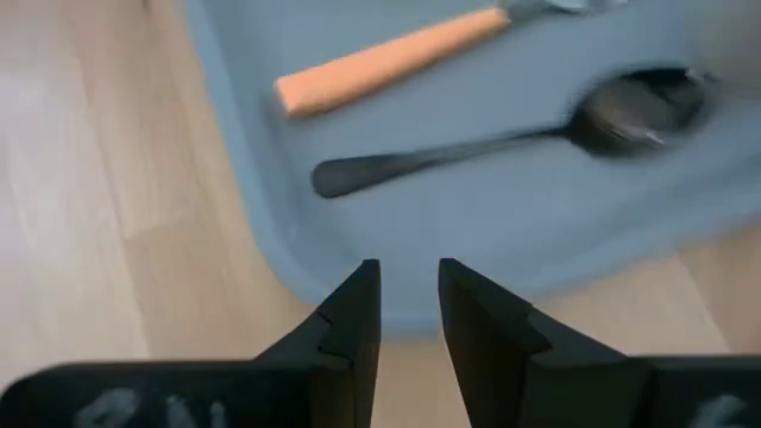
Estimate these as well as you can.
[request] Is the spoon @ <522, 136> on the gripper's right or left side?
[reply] right
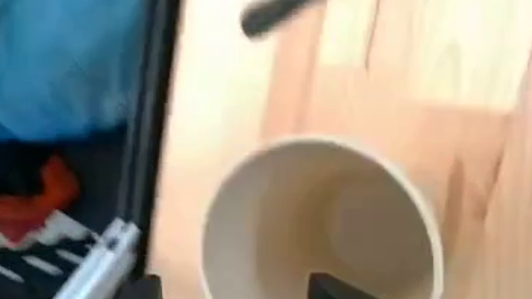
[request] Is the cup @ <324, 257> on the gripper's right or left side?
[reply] right
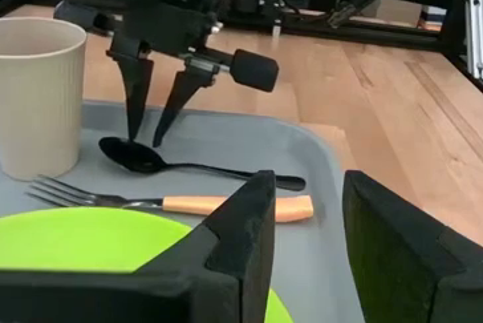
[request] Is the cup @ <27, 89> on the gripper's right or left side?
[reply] left
